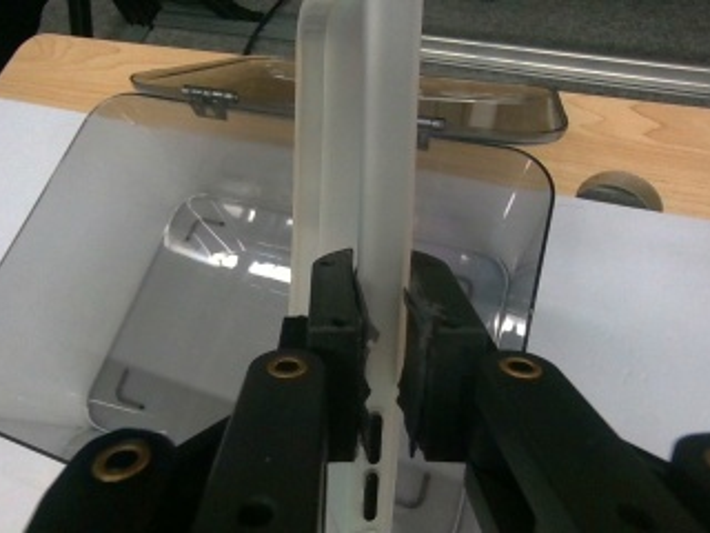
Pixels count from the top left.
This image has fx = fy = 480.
distance between the spot at [171, 32] and the spot at [118, 265] (mm): 1349
true distance the spot at [269, 385] to the spot at [688, 325] (mm): 268
larger camera distance the spot at [118, 265] or the spot at [402, 143]: spot at [118, 265]
camera depth of the spot at [147, 218] (mm): 307
the spot at [269, 385] depth (mm): 66
the spot at [402, 143] to the spot at [589, 98] straight line (mm): 321
the spot at [688, 325] distance to camera (mm): 260
